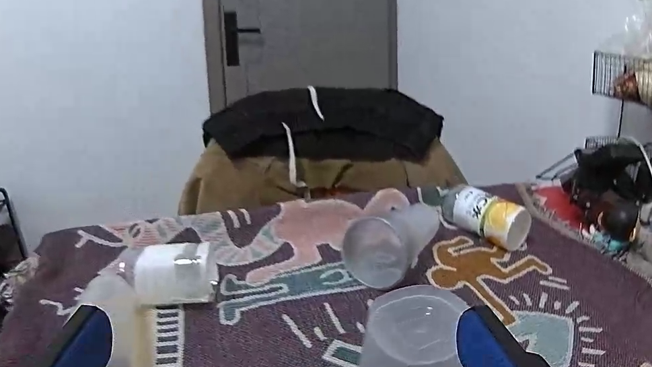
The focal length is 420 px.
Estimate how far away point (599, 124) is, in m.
0.83
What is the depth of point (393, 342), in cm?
18.1
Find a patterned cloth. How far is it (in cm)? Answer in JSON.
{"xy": [581, 312], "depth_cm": 36.9}
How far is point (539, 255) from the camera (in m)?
0.49
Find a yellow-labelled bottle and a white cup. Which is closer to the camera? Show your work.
Yellow-labelled bottle: at (487, 217), depth ≈ 52.1 cm
White cup: at (375, 253), depth ≈ 46.2 cm
Depths: 46.2 < 52.1
Answer: white cup
